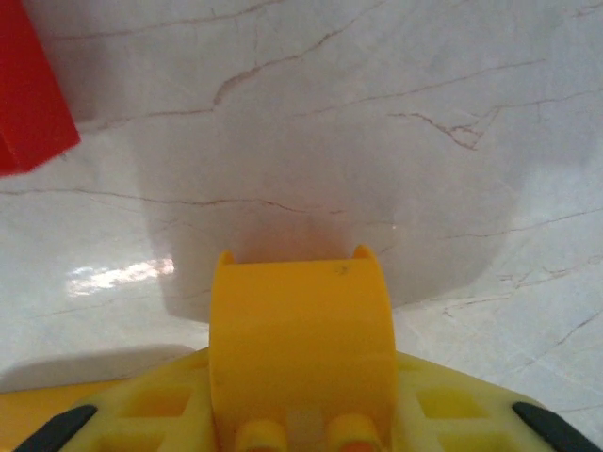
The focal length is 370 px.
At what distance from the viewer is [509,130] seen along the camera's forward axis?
0.271 feet

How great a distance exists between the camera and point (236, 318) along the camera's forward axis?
0.217ft

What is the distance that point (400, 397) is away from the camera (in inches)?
2.58

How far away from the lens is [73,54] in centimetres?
6.9

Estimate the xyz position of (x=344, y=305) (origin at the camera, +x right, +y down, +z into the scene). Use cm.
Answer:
(0.9, 1.4, 6.8)

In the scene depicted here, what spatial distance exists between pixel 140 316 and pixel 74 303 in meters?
0.017

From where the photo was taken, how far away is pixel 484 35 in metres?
0.073

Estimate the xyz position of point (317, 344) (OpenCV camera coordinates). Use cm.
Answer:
(0.4, 2.1, 6.5)

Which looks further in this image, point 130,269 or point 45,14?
point 130,269

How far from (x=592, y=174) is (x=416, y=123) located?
0.048 metres

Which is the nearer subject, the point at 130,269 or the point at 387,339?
the point at 387,339

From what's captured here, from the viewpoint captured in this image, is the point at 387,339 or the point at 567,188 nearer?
the point at 387,339

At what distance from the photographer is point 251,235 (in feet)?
0.294

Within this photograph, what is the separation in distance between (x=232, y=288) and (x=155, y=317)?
0.040 m

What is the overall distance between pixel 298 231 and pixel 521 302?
7.0 centimetres

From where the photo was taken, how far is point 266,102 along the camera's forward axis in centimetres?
7.6

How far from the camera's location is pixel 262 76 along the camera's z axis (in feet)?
0.241
